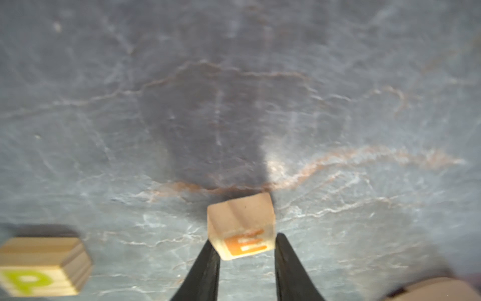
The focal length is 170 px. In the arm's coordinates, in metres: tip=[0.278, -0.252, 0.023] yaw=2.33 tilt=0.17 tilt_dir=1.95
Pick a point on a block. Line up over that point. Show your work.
Block: pixel (241, 220)
Spot straight below the gripper: (241, 243)
Gap right in the picture ≈ 0.000 m
Gap up in the picture ≈ 0.023 m
Picture right, in the arm's axes = (cos(yaw), sin(yaw)) = (cos(2.33), sin(2.33)) = (-0.688, 0.725)
Picture up, in the arm's axes = (-sin(yaw), cos(yaw)) = (-0.725, -0.688)
Move = gap right × picture right + gap up × picture up = 0.000 × (-0.688, 0.725) + 0.023 × (-0.725, -0.688) = (-0.017, -0.016) m
Goal = tip + move = (0.278, -0.252) + (-0.017, -0.016) = (0.261, -0.268) m
Length of the move = √((-0.017)² + (-0.016)²) = 0.023 m
Already lined up (within 0.02 m)? 0.023 ≥ 0.02, so no
